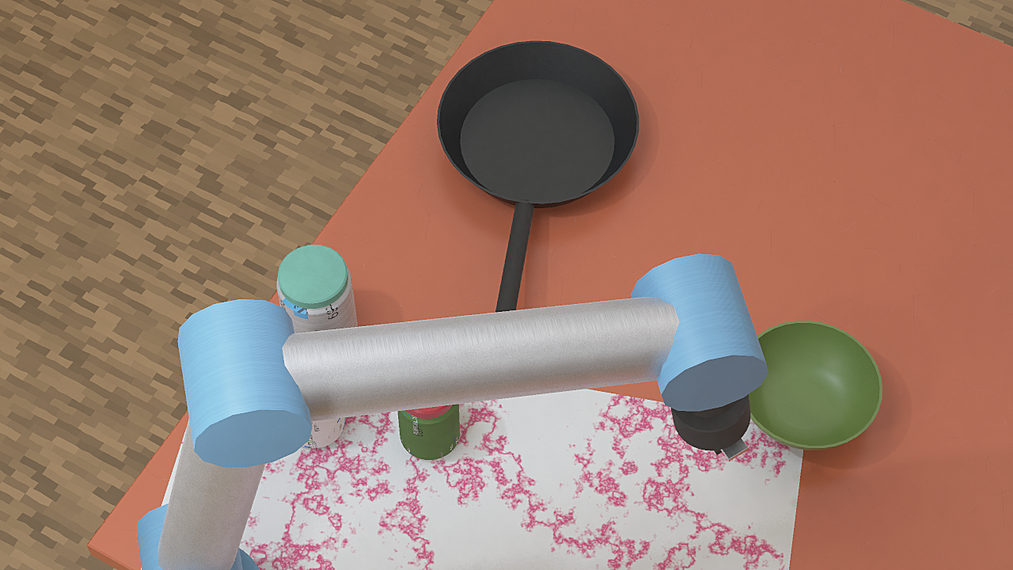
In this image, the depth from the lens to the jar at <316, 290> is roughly 1.92m.
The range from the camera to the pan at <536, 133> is 2.19m.
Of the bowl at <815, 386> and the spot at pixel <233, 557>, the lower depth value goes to the spot at pixel <233, 557>.
